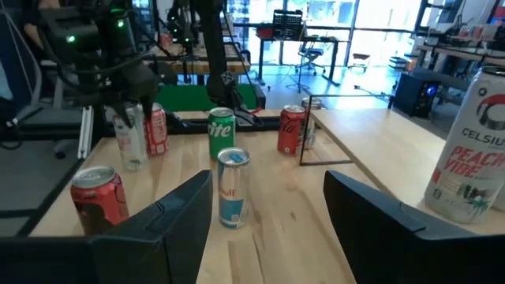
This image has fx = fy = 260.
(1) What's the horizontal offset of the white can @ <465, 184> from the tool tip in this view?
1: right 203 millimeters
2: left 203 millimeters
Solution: 1
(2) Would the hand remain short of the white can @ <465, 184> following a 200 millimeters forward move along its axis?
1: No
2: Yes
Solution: 1
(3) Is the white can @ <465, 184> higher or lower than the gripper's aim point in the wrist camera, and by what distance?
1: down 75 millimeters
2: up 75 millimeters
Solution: 1
